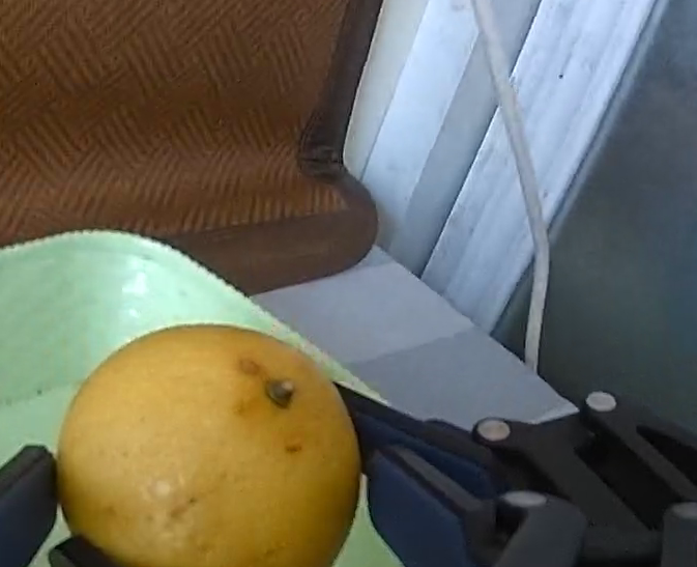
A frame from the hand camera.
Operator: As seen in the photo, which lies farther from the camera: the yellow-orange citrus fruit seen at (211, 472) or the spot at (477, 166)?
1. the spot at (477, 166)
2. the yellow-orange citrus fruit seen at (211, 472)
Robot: 1.
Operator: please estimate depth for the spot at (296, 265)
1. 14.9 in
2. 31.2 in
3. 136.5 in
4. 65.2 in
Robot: 1.
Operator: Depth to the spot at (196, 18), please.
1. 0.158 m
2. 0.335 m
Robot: 2.
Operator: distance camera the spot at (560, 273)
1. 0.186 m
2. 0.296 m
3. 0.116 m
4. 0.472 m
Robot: 4.
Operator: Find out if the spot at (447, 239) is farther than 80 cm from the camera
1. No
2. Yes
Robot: 1.
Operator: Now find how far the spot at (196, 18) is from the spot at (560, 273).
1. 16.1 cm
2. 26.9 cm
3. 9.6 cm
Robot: 2.
